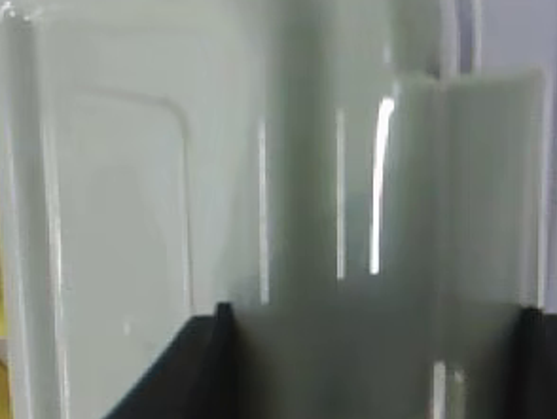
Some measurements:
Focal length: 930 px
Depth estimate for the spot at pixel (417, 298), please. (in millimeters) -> 98 mm
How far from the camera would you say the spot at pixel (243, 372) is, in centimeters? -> 11.1 cm
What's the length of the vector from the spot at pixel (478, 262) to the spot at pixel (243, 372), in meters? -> 0.031 m
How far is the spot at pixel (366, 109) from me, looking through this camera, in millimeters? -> 95 mm
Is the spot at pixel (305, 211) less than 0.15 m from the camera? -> yes
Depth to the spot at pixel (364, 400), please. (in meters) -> 0.102 m
